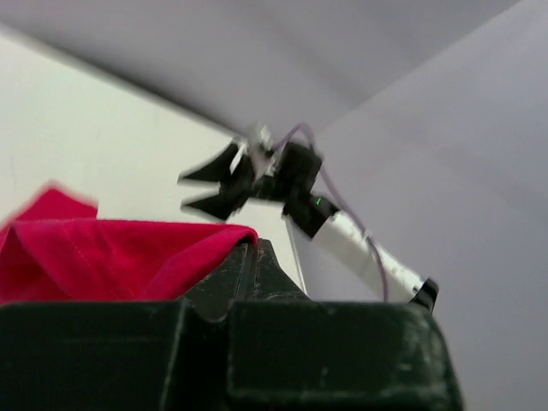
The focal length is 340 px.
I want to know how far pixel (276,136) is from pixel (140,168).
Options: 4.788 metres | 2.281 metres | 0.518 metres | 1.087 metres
0.518 metres

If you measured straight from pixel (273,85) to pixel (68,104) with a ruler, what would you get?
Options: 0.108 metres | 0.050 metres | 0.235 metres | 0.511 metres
0.511 metres

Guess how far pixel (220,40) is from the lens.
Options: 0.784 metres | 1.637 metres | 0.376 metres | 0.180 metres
0.784 metres

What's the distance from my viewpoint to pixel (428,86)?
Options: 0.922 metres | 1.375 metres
0.922 metres

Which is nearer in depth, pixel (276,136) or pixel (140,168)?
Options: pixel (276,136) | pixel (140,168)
pixel (140,168)

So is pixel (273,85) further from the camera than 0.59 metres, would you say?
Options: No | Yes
Yes

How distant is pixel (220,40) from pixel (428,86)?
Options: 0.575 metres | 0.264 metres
0.575 metres

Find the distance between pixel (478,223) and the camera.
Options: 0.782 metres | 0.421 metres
0.782 metres

